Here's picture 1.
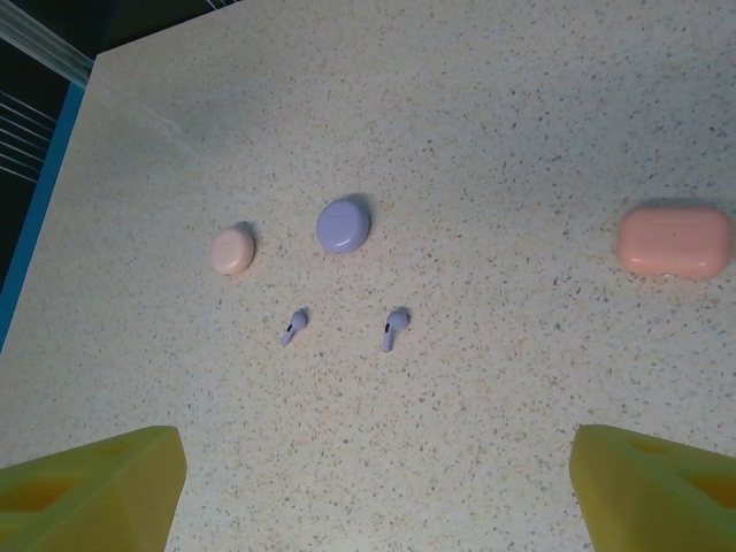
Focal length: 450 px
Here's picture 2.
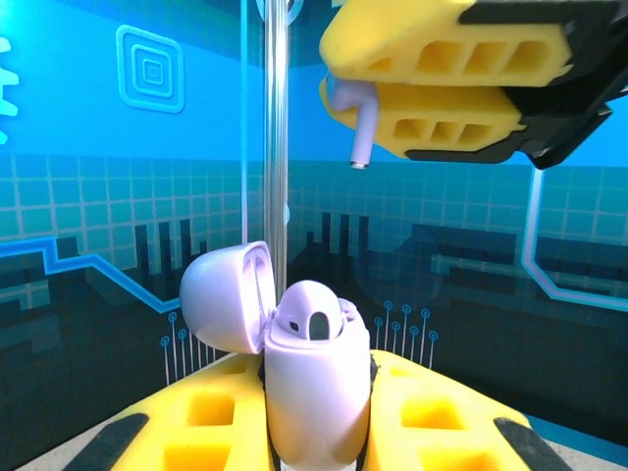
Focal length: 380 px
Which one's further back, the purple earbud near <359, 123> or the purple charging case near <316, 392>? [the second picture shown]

the purple earbud

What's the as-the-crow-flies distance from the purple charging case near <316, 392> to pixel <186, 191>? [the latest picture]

approximately 25.9 inches

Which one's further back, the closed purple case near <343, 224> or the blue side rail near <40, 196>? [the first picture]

the blue side rail

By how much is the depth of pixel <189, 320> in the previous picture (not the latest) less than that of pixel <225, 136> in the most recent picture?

10.4 inches

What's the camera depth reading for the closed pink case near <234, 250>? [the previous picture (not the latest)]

approximately 17.3 inches

